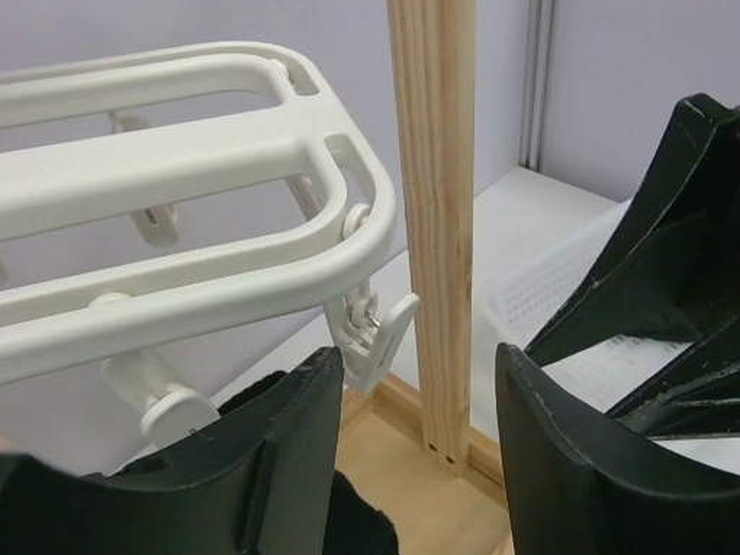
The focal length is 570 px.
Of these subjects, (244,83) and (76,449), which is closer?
(244,83)

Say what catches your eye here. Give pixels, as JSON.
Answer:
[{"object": "clip", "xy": [376, 345]}]

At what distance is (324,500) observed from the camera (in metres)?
0.124

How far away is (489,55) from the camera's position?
0.803 m

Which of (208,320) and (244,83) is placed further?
(244,83)

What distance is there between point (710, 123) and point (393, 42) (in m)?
0.173

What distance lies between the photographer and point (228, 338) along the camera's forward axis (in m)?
0.671

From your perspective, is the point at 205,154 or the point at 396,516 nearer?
the point at 205,154

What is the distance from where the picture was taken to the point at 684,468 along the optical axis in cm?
6.8

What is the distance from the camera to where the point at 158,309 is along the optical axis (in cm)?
12.6

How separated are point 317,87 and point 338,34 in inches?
18.10

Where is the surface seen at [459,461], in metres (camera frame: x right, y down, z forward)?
(0.087, 0.180, 0.544)

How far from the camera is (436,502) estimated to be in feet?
1.774

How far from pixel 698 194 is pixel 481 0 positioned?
0.637m

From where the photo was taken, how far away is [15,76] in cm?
20.0

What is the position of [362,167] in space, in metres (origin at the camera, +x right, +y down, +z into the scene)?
(-0.002, -0.030, 0.154)

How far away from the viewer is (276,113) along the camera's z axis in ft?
0.580

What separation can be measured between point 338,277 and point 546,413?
59mm
